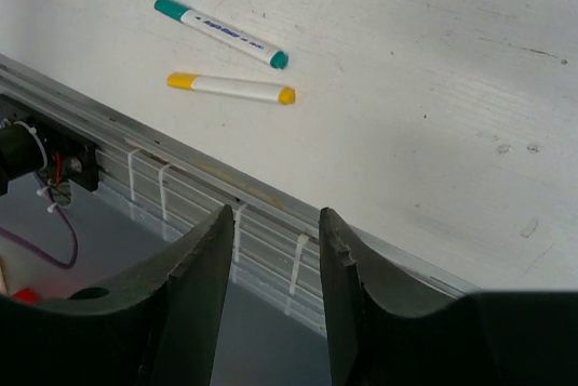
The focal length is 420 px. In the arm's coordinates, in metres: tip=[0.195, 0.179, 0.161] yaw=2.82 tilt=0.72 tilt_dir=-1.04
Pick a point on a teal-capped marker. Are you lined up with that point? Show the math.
Teal-capped marker: at (176, 11)
Spot straight below the gripper: (415, 111)
Gap right in the image ≈ -0.189 m
Gap up in the image ≈ 0.051 m
Image right, in the arm's axes = (cos(yaw), sin(yaw)) = (cos(2.82), sin(2.82)) = (-0.949, 0.316)
Image up, in the arm's axes = (-sin(yaw), cos(yaw)) = (-0.316, -0.949)
Move = gap right × image right + gap up × image up = -0.189 × (-0.949, 0.316) + 0.051 × (-0.316, -0.949) = (0.163, -0.108) m
Target = tip + move = (0.195, 0.179) + (0.163, -0.108) = (0.358, 0.071) m
Length of the move = √(0.163² + (-0.108)²) = 0.196 m
Lined up (within 0.02 m)? 0.196 ≥ 0.02, so no
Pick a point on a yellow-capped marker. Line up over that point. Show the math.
Yellow-capped marker: at (263, 92)
Spot straight below the gripper: (415, 111)
Gap right in the image ≈ -0.109 m
Gap up in the image ≈ -0.002 m
Image right, in the arm's axes = (cos(yaw), sin(yaw)) = (cos(2.82), sin(2.82)) = (-0.949, 0.316)
Image up, in the arm's axes = (-sin(yaw), cos(yaw)) = (-0.316, -0.949)
Move = gap right × image right + gap up × image up = -0.109 × (-0.949, 0.316) + (-0.002) × (-0.316, -0.949) = (0.104, -0.033) m
Target = tip + move = (0.195, 0.179) + (0.104, -0.033) = (0.299, 0.146) m
Length of the move = √(0.104² + (-0.033)²) = 0.109 m
Lined up before the move (within 0.02 m)? 0.109 ≥ 0.02, so no
